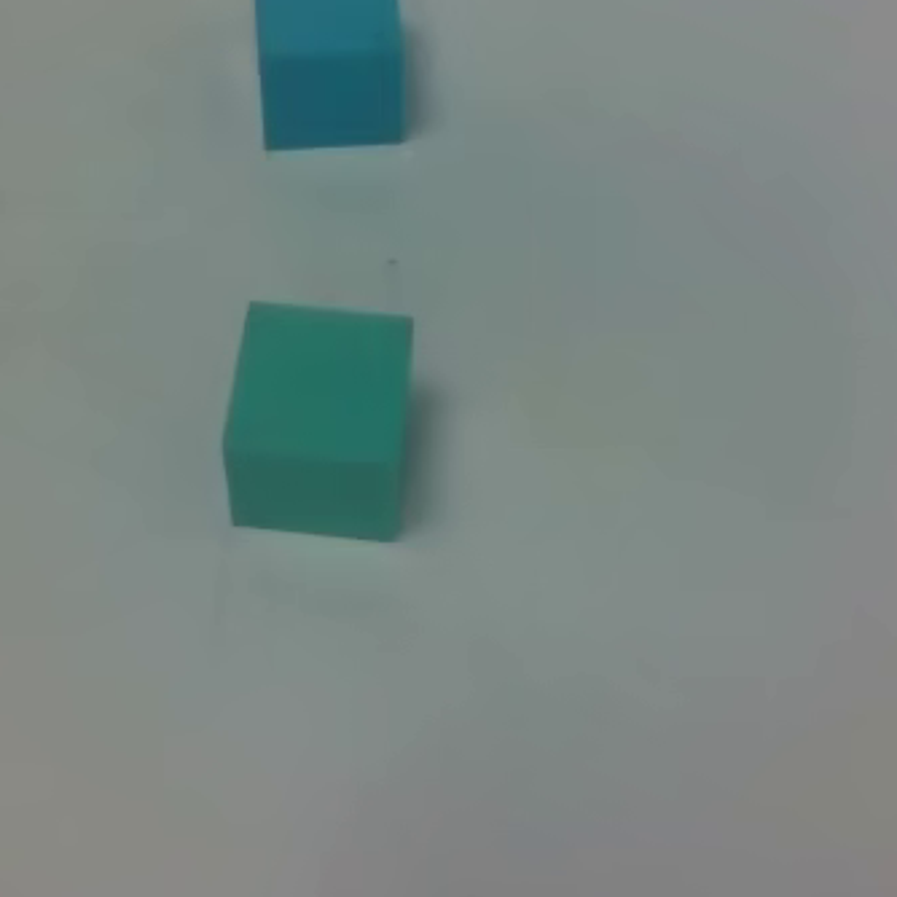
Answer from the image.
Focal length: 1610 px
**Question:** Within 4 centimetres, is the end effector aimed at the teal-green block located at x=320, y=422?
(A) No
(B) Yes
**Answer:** (A) No

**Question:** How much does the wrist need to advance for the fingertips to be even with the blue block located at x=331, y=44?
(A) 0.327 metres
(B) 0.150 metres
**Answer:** (A) 0.327 metres

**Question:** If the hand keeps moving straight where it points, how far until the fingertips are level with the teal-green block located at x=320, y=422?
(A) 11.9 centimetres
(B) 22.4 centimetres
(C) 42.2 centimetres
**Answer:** (B) 22.4 centimetres

